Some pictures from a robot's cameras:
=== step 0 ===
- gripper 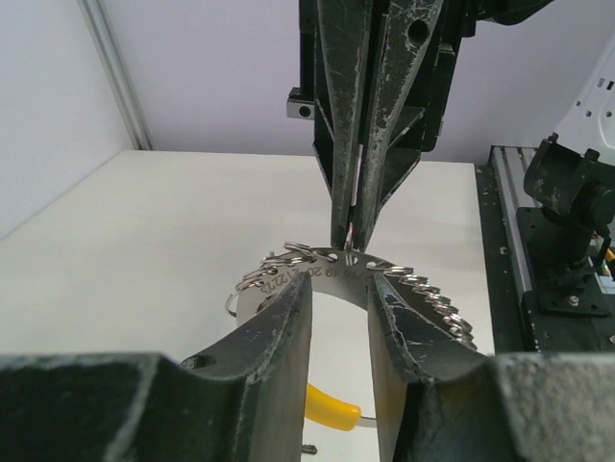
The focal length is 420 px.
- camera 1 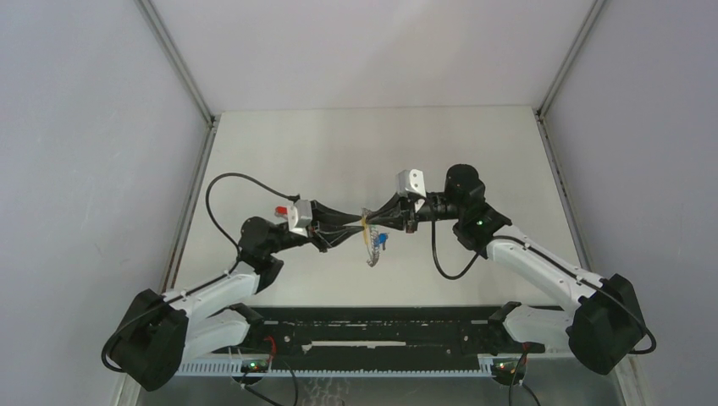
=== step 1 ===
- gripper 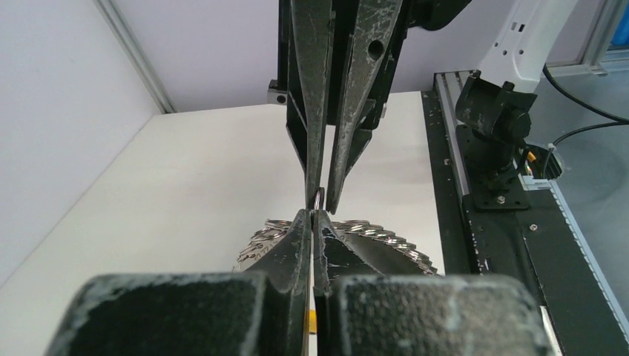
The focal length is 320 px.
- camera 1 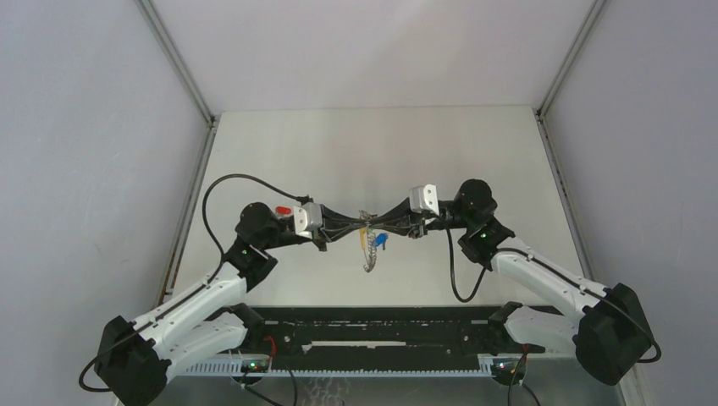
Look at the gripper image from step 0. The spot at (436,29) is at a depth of 0.164 meters.
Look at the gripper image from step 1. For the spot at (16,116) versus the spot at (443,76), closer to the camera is the spot at (16,116).
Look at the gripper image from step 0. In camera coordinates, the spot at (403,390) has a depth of 0.060 meters.
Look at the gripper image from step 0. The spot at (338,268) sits 0.159 meters from the camera.
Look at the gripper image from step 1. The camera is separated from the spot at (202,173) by 0.644 meters.
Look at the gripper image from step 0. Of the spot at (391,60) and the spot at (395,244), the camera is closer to the spot at (391,60).
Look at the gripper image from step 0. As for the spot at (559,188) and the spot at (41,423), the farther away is the spot at (559,188).
